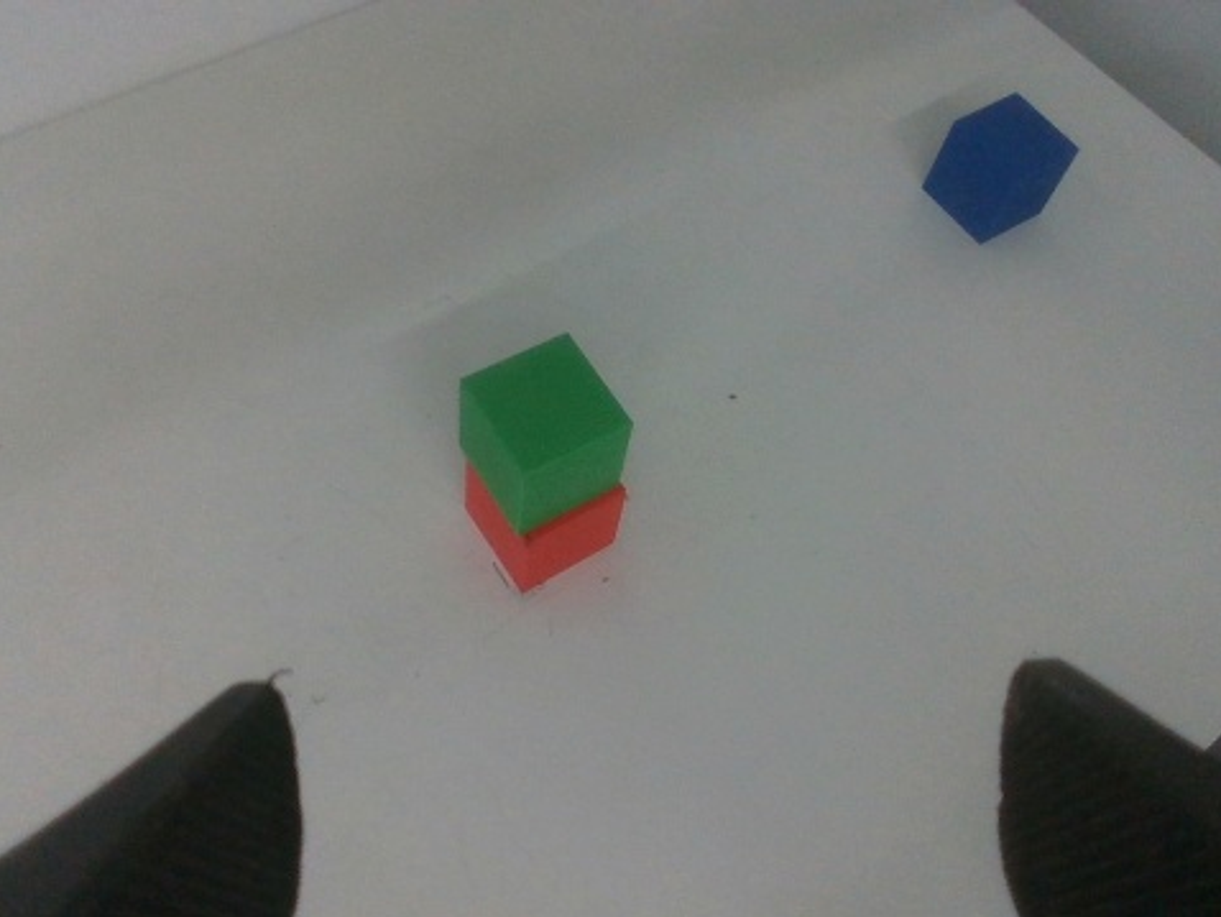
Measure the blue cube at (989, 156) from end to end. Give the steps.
Actual size ≈ 6.9 cm
Edges: (955, 122), (1042, 209)
Apparent size = √((1042 - 955)² + (209 - 122)²) = 123 px
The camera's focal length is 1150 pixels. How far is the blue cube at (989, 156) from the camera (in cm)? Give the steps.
Distance from the camera = focal length × actual size / apparent size = 1150 × 6.9 / 123 = 64.5 cm
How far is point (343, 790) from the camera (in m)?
0.462
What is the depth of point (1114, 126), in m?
0.692
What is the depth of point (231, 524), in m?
0.517
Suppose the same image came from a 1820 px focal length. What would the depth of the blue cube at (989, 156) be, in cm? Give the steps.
Distance from the camera = focal length × actual size / apparent size = 1820 × 6.9 / 123 = 102.1 cm
